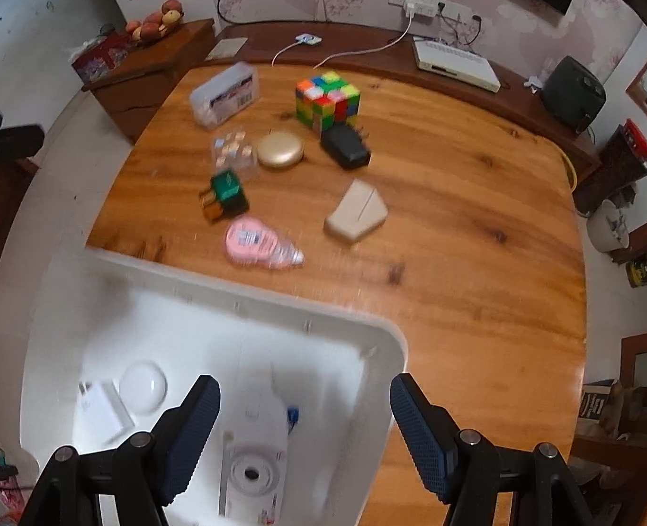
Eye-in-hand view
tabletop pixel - column 468, row 261
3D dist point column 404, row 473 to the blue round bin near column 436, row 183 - Not in the image.
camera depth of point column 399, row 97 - 0.353 metres.
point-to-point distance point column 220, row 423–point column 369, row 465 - 0.138 metres.
